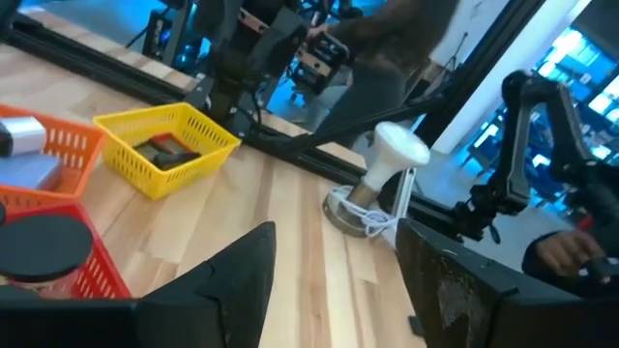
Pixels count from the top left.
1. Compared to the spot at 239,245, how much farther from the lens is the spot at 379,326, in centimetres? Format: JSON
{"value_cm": 30.3}
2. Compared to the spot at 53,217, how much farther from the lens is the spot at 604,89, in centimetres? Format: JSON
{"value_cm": 359.9}
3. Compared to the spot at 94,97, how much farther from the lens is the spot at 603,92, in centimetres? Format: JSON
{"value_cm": 332.8}
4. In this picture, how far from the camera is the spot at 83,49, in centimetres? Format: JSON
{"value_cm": 53.6}
